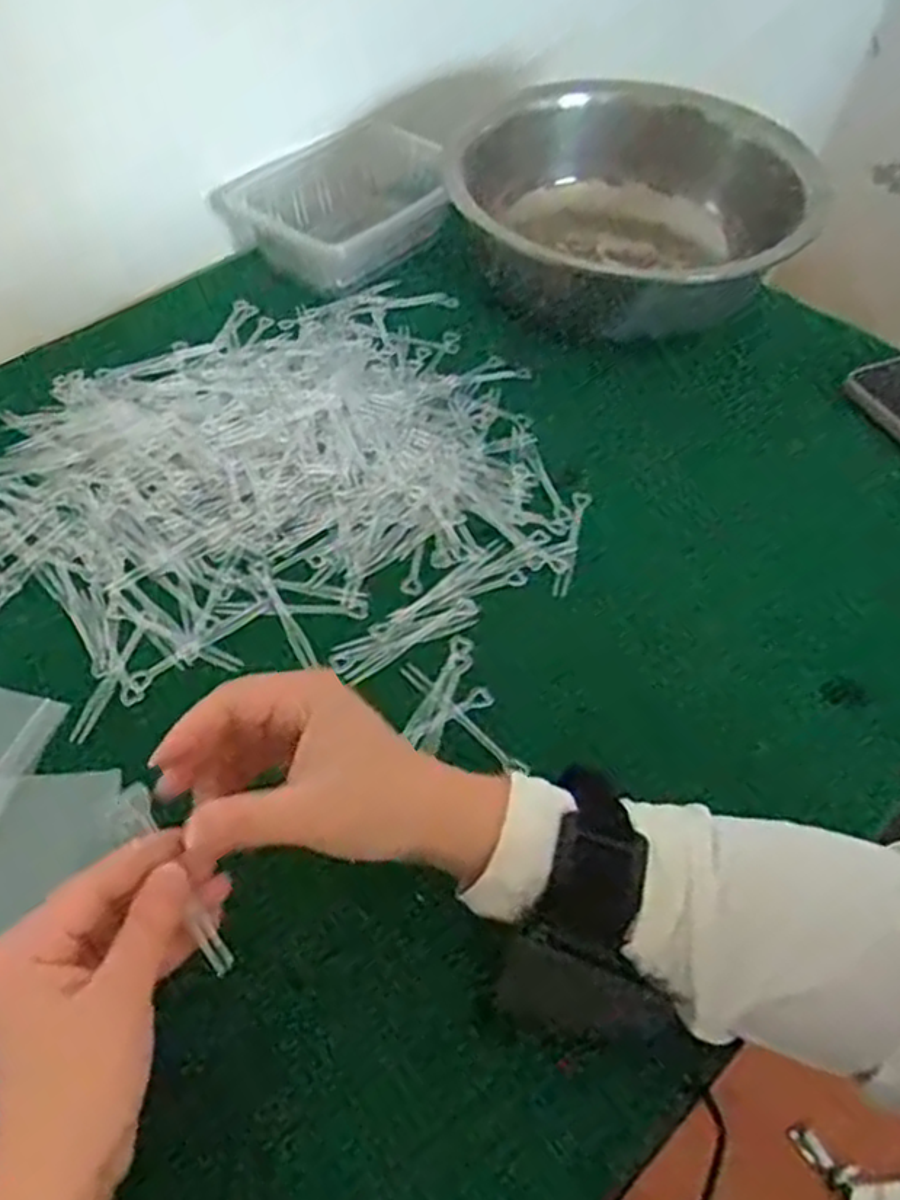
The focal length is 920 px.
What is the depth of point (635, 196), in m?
0.652
